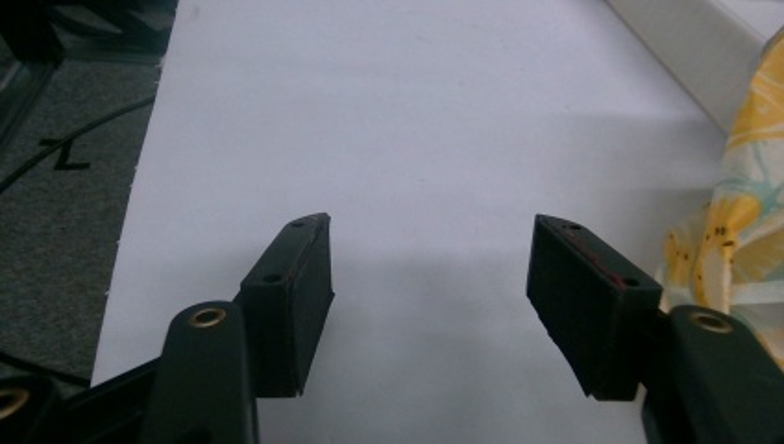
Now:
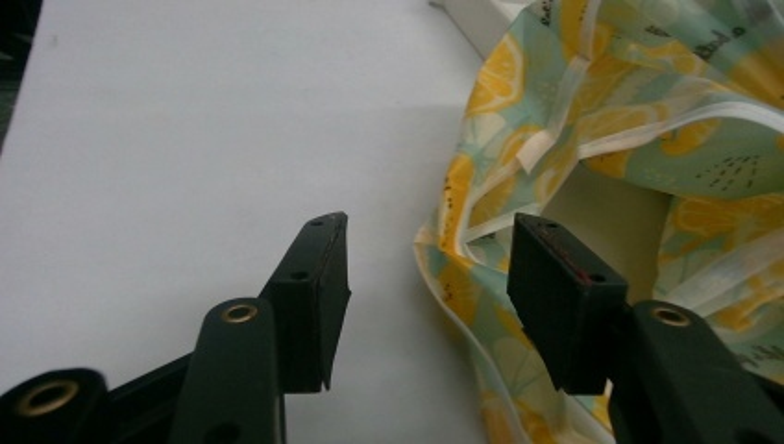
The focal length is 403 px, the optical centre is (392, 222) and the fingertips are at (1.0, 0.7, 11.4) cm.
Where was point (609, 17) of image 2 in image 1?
out of view
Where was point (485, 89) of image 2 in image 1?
[768, 103]
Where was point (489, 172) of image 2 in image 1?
[770, 220]
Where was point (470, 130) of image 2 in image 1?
[754, 161]
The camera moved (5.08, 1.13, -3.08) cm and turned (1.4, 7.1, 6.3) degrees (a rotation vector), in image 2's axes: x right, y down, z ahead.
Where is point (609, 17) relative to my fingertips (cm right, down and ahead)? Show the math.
Same point in image 1: out of view, so can't triangulate
Estimated depth ≈ 15.2 cm
Right of the camera = (x − centre x) × depth / focal length = (609 − 392) × 15.2 / 403 = 8.2 cm
Down from the camera = (y − centre y) × depth / focal length = (17 − 222) × 15.2 / 403 = -7.7 cm
From the fingertips = (right, down, depth) − fingertips = (8.2, -7.7, 15.2) − (1.0, 0.7, 11.4) = (7.2, -8.4, 3.8) cm
If I closed now, would that point be between the fingertips? no
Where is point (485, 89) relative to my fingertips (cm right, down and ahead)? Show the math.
Same point in image 1: (768, 103)
Lens distortion: small
With the camera's turn undone = (768, 103) rotated by (-1.4, -7.1, -6.3) degrees = (669, 91)
Shift in x = 669 − 485 = 184 px
Pixels from centre = 669 − 392 = 277 px
Depth = (focal length × move right − pixels from centre × move ahead) / shift = (403 × 5.08 − 277 × (-3.08)) / 184 = (2047.24 − (-853.16)) / 184 = 2900.4 / 184 = 15.8 cm
Right of the camera = (x − centre x) × depth / focal length = (485 − 392) × 15.8 / 403 = 3.6 cm
Down from the camera = (y − centre y) × depth / focal length = (89 − 222) × 15.8 / 403 = -5.2 cm
From the fingertips = (right, down, depth) − fingertips = (3.6, -5.2, 15.8) − (1.0, 0.7, 11.4) = (2.6, -5.9, 4.4) cm
If I closed now, would that point be between the fingertips? no
